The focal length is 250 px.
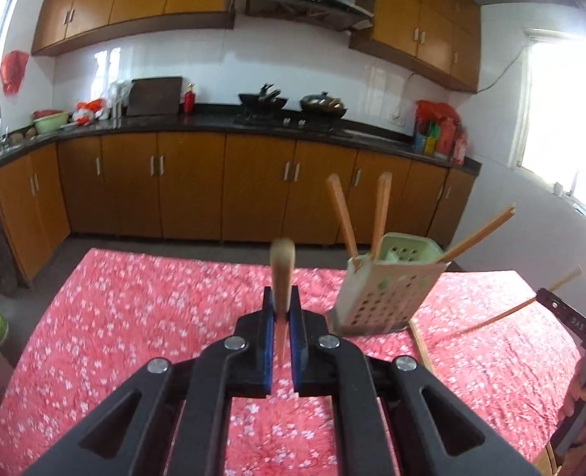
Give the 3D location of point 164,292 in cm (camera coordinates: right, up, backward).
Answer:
(-20.1, -8.7, -34.7)

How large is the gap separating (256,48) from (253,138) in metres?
0.86

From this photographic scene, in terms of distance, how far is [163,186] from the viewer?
126.0 centimetres

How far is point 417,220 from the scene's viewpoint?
1.73 metres

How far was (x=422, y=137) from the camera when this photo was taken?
1787mm

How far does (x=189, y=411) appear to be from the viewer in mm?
43

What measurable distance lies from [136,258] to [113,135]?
44.34 inches

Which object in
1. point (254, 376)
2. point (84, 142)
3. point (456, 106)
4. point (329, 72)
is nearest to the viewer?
point (254, 376)

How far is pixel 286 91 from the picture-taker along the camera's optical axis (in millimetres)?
1616

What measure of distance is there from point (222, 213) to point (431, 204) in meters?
1.50

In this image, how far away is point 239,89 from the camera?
60.79 inches

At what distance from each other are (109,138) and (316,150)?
3.921 ft

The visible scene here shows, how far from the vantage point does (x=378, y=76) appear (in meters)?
1.64

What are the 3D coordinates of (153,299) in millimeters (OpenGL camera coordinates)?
(-212, -95, -329)

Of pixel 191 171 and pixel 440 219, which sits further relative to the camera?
pixel 440 219

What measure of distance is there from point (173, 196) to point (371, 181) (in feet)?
3.96

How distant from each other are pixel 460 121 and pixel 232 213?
213.3cm

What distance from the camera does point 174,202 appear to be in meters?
1.33

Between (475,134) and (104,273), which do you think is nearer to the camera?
(104,273)

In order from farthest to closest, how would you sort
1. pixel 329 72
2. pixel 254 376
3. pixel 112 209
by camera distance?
1. pixel 329 72
2. pixel 112 209
3. pixel 254 376

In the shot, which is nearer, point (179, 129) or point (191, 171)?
point (179, 129)

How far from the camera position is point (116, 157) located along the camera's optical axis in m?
1.10

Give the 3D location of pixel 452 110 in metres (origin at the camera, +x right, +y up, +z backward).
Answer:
(1.454, 1.135, -1.688)
